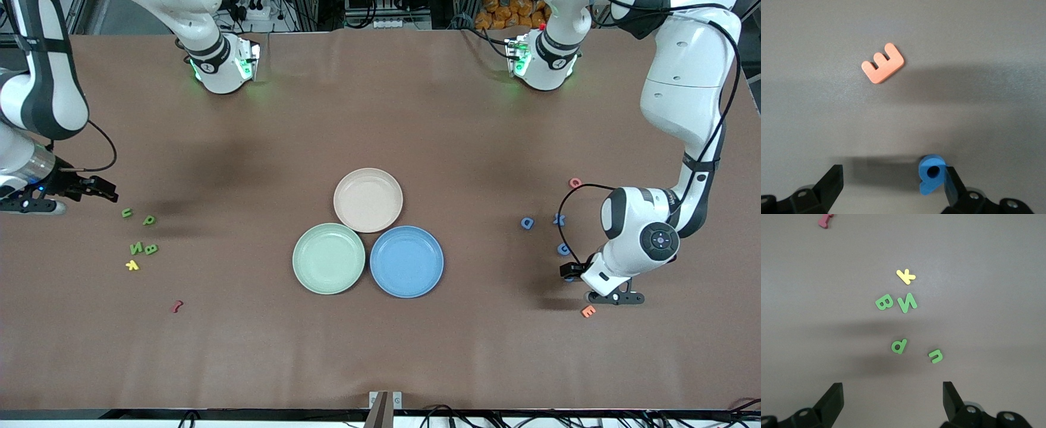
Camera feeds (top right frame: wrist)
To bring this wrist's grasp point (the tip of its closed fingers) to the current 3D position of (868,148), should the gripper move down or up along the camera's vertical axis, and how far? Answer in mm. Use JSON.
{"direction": "up", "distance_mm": 27}

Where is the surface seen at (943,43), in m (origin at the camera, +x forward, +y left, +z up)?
(0.138, -0.031, 0.053)

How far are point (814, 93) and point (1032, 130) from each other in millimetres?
189

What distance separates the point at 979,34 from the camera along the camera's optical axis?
0.136 m

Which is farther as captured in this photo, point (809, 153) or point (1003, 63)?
point (809, 153)

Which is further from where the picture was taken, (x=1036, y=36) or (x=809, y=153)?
(x=809, y=153)

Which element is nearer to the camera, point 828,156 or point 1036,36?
point 1036,36

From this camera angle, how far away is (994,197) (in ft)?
0.503

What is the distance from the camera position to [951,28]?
136mm

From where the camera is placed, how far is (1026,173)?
0.148 metres

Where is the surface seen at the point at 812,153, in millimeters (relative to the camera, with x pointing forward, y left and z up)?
(159, 86, -42)

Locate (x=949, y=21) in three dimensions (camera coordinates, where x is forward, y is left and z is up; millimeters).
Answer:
(136, -35, 69)

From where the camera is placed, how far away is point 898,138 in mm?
152

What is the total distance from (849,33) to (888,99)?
6.4 centimetres

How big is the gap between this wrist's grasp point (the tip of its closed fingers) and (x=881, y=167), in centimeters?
1.6

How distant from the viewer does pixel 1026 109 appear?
0.141m

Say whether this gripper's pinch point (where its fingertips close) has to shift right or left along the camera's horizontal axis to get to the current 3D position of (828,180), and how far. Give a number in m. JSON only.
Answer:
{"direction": "left", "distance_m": 0.045}

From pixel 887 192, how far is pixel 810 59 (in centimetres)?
13.8

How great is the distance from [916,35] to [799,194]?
0.451 ft

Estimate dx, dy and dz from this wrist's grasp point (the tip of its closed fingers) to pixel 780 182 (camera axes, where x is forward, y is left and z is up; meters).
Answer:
(0.001, 0.110, -0.009)

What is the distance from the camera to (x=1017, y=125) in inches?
5.65

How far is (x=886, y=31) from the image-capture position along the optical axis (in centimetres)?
14.0

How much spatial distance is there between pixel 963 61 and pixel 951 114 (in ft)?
0.146

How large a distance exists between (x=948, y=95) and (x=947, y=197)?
82 mm

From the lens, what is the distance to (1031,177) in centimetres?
14.9
